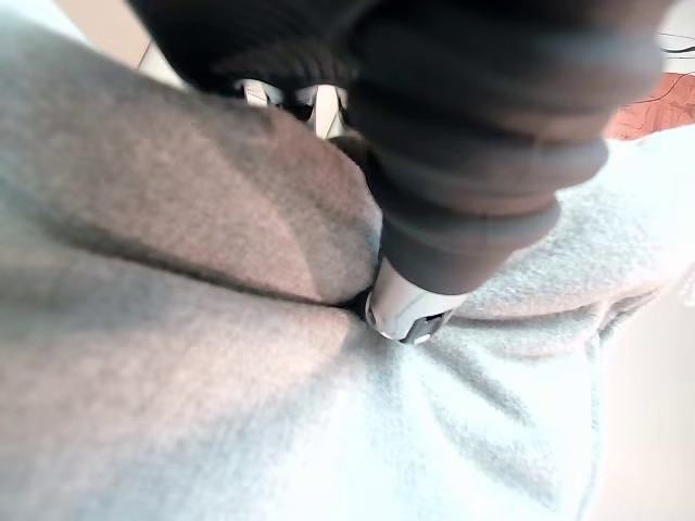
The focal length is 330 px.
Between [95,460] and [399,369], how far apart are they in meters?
0.074

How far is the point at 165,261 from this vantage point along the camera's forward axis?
7.4cm

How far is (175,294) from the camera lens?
7.3 centimetres

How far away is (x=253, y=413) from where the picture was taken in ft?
0.262

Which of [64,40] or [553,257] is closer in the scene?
[64,40]

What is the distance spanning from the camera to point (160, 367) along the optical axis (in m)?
0.069

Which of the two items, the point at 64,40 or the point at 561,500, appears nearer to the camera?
the point at 64,40

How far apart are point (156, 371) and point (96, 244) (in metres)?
0.030

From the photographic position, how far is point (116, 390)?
6.4cm

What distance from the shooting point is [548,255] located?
0.092 m

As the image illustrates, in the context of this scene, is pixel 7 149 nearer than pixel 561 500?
Yes

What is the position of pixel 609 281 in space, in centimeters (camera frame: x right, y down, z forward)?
(7.0, 0.4, 9.1)

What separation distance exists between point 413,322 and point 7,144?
88 millimetres

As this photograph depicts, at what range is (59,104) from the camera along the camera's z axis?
6.2 centimetres

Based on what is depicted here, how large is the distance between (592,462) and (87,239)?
17.2 cm

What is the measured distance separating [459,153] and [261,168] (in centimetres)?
4.8

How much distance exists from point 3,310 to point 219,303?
0.038m

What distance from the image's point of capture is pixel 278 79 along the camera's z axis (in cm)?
7.9

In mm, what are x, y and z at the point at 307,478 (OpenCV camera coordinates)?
(-13, 57, 89)

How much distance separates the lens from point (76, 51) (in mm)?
63

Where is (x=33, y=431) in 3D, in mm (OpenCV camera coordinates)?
(-56, 28, 56)
